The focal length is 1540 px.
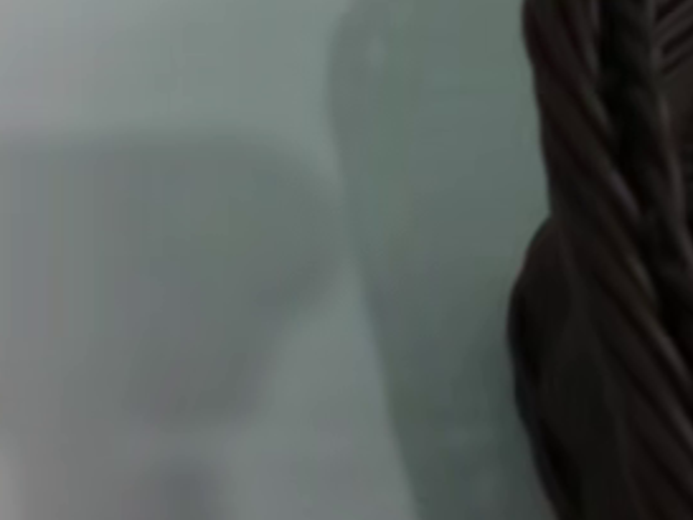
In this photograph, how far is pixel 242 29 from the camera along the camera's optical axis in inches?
14.22

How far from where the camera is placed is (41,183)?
341mm

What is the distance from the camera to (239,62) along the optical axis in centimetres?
35.8

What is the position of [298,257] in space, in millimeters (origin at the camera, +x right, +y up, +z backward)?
(-11, 1, -346)

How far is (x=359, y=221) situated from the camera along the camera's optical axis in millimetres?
351

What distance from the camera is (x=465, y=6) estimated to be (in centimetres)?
37.4

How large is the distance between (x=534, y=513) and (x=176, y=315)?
88 millimetres

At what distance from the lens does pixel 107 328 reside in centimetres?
33.4

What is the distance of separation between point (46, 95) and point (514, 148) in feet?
0.355

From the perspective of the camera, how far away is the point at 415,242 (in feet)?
1.153

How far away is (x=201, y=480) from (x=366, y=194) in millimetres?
74

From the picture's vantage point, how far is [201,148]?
350 mm

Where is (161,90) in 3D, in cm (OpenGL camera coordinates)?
(-4.2, 3.9, -35.3)

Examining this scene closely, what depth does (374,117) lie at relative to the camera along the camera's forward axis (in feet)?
1.180

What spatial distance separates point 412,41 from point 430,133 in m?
0.024

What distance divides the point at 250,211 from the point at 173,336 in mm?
33

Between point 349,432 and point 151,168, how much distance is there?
0.073 meters

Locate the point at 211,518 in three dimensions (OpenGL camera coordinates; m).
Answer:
(-0.027, -0.053, -0.325)
